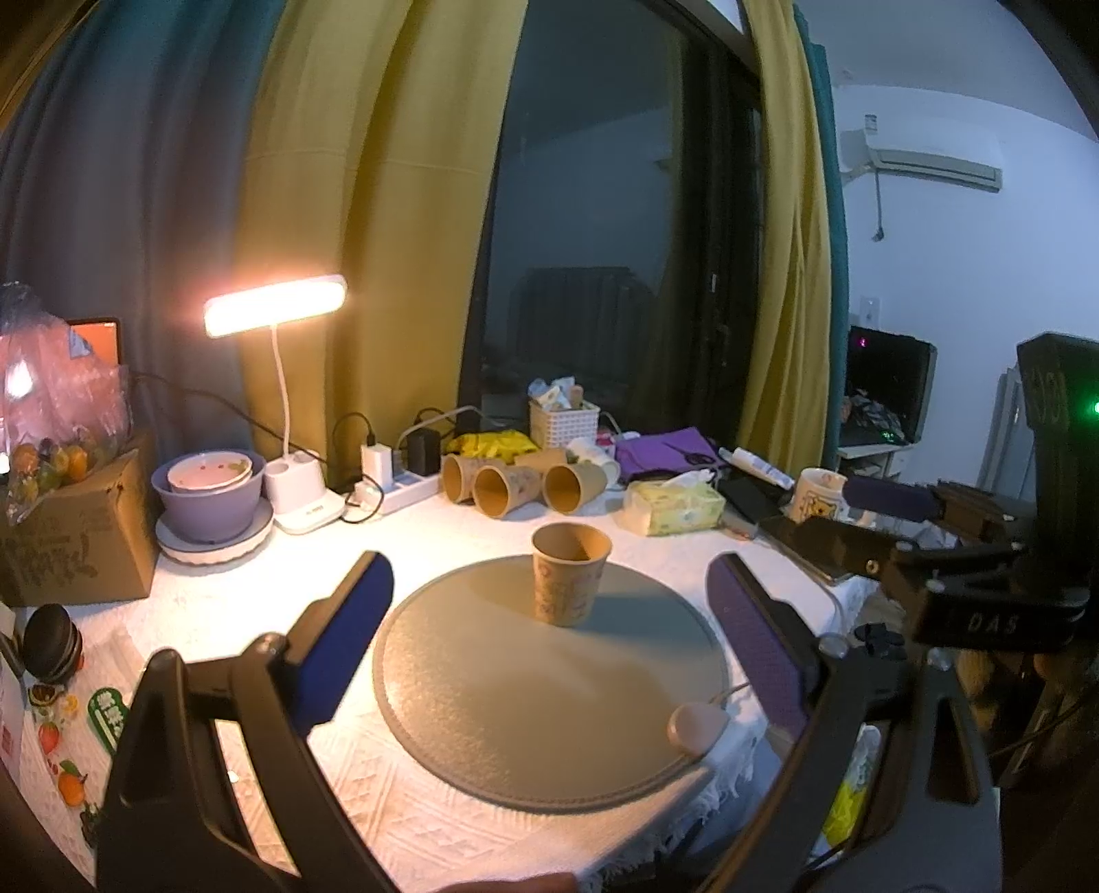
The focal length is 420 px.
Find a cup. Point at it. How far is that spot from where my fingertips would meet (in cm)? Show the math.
Where the fingertips would meet: pixel (546, 558), depth ~ 13.1 cm
Cup: pixel (571, 582), depth ~ 35.4 cm
Ahead = object depth - fingertip depth = 35.4 - 13.1 = 22.3 cm
Right of the fingertips ~ 2.1 cm
Down from the fingertips ~ 8.2 cm
Total distance = sqrt(ahead**2 + right**2 + down**2) = sqrt(22.3**2 + 2.1**2 + 8.2**2) = 23.9 cm
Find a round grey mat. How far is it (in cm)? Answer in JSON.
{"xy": [550, 694], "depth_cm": 29.7}
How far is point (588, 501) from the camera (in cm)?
61.0
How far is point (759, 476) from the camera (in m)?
0.662
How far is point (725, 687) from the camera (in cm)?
29.9
